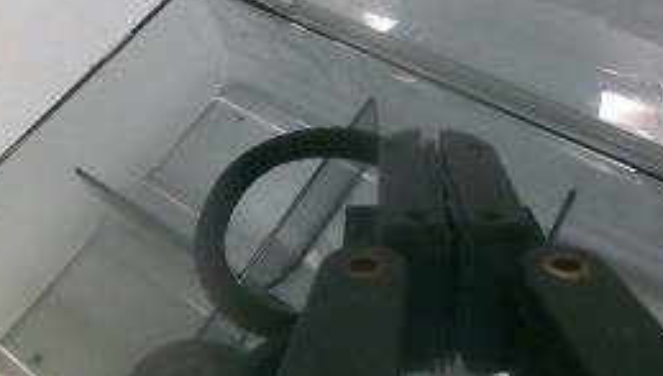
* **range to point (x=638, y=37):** 7.0 inches
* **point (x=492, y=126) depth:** 5.3 inches
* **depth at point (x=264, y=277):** 6.2 inches
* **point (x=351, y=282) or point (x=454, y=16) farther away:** point (x=454, y=16)
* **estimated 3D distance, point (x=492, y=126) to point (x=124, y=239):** 4.4 inches
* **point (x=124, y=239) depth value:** 6.8 inches
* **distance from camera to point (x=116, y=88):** 6.2 inches
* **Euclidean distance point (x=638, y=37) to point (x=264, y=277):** 5.7 inches
